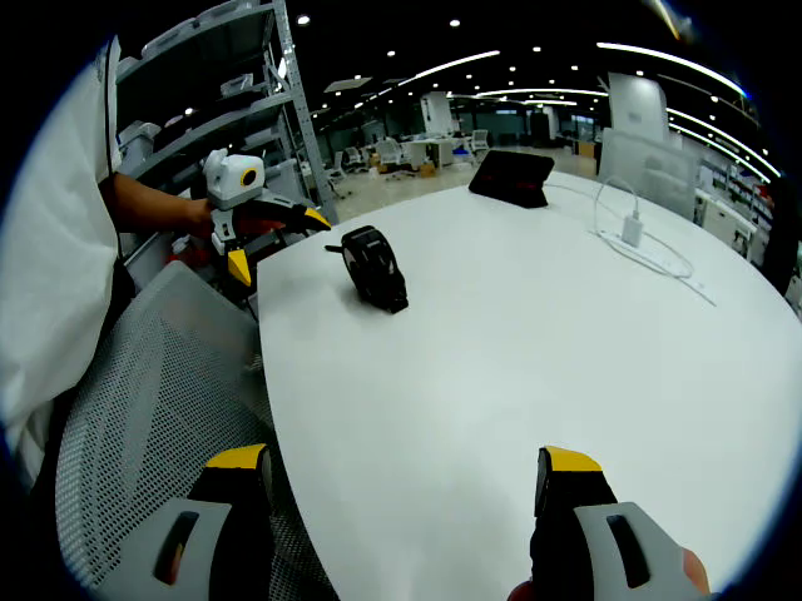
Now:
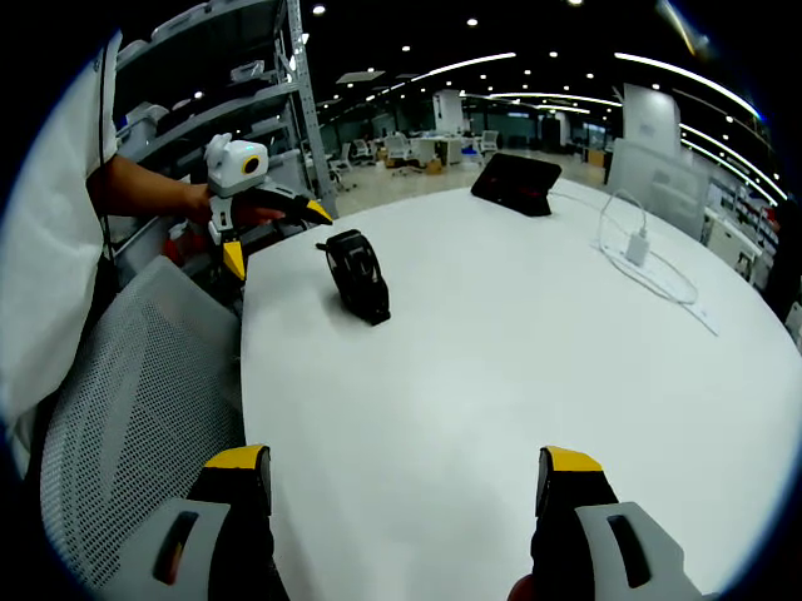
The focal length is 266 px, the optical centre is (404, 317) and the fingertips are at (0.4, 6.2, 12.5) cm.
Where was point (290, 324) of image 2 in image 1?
[309, 320]
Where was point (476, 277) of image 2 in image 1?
[484, 265]
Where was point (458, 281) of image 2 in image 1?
[467, 269]
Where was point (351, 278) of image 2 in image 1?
[369, 269]
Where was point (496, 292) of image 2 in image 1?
[504, 277]
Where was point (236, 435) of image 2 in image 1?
[261, 433]
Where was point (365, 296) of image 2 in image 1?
[383, 286]
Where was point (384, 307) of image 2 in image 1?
[402, 296]
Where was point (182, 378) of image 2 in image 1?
[203, 377]
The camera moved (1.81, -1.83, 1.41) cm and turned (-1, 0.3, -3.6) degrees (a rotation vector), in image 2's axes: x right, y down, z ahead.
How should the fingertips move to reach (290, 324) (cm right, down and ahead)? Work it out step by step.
In image 1: (309, 320)
Lens distortion: too large to triangulate
Depth ≈ 30.2 cm
Right of the camera ≈ -13.9 cm
Down from the camera ≈ 0.9 cm
From the fingertips = (right, down, depth) − fingertips = (-13.9, 0.9, 30.2) − (0.4, 6.2, 12.5) = (-14.3, -5.3, 17.7) cm
Between the fingers? no
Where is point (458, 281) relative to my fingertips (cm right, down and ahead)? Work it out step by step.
In image 1: (467, 269)
Lens distortion: small
Corrected for the turn = (467, 269) rotated by (1, -0.3, 3.6) degrees = (469, 268)
Disparity in y = 268 − 281 = -13 px
Pixels from centre = 268 − 317 = -49 px
Depth = (focal length × move down − pixels from centre × move ahead) ÷ disparity = (266 × (-1.83) − (-49) × 1.41) ÷ (-13) = (-486.78 − (-69.09)) ÷ (-13) = -417.69 ÷ (-13) = 32.1 cm
Right of the camera ≈ 6.6 cm
Down from the camera ≈ -4.5 cm
From the fingertips = (right, down, depth) − fingertips = (6.6, -4.5, 32.1) − (0.4, 6.2, 12.5) = (6.2, -10.7, 19.6) cm
Between the fingers? no
